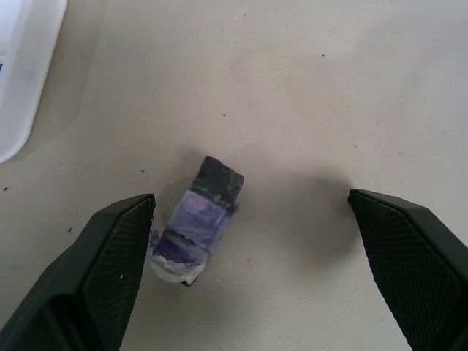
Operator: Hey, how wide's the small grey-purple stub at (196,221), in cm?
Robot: I'd say 1.7 centimetres.
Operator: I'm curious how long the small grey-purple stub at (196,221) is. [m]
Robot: around 0.040 metres
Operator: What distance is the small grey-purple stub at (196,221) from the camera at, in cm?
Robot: 8.7 centimetres from the camera.
